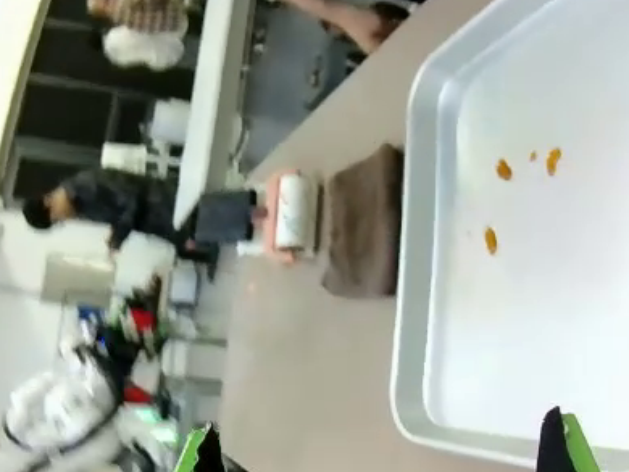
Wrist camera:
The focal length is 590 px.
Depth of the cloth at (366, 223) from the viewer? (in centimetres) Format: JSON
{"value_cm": 65.0}

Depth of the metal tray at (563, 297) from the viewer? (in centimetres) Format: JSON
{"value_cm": 36.8}

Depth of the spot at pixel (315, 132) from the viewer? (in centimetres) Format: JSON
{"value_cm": 88.8}

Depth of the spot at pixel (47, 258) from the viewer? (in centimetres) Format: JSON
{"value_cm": 593.0}

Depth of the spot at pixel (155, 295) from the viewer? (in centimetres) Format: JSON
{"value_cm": 238.2}

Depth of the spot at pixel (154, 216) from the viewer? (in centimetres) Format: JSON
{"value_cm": 251.8}

